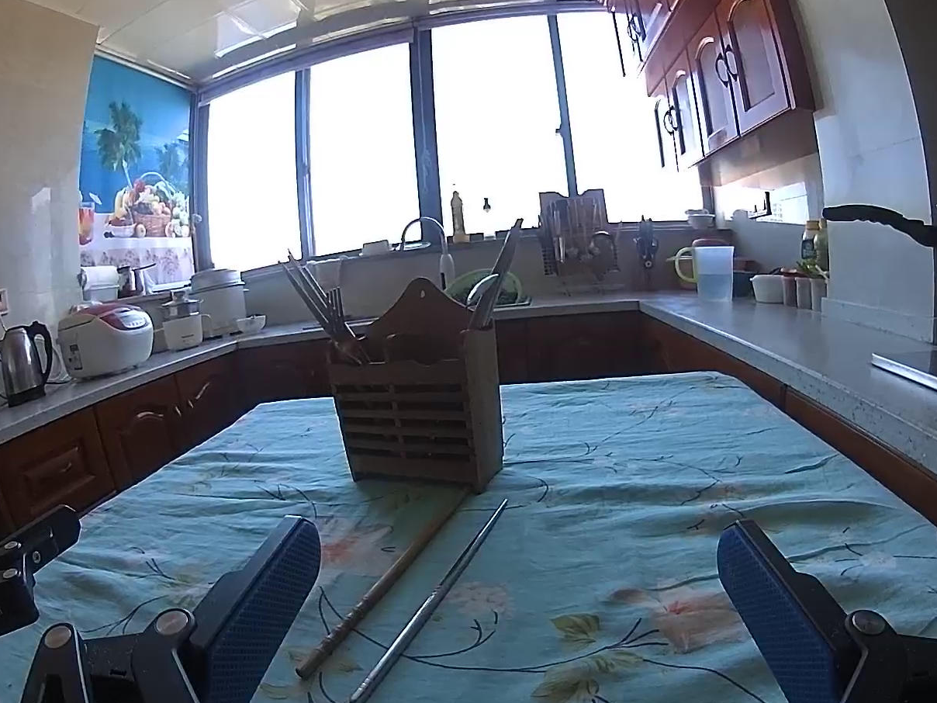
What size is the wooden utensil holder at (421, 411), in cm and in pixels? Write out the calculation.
True size ~ 18.6 cm
Opposite edges: (408, 285), (420, 479)
Apparent size = sqrt((420 - 408)**2 + (479 - 285)**2) = 194 px
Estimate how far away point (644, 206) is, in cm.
203.0
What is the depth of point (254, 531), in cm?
34.2
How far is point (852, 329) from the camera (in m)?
0.698
